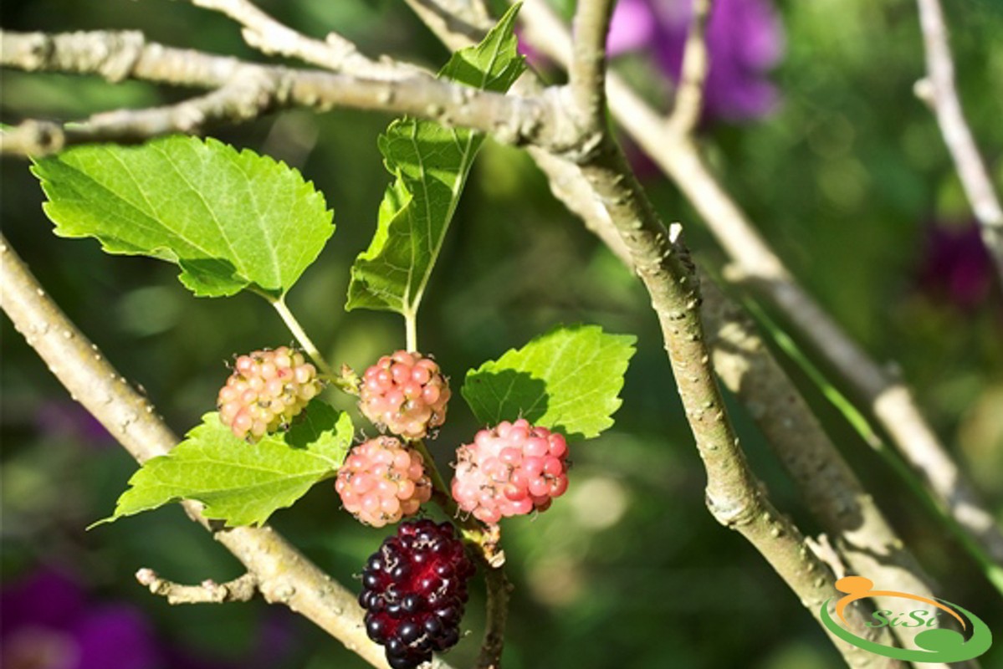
The estimated distance from the leaf stem at (303, 337) to the small branch fork at (201, 589) is 3.6 centimeters.
The camera depth at the leaf stem at (303, 337) is 26.9 centimeters.
The camera depth at the surface at (227, 214) is 26.9 centimeters.
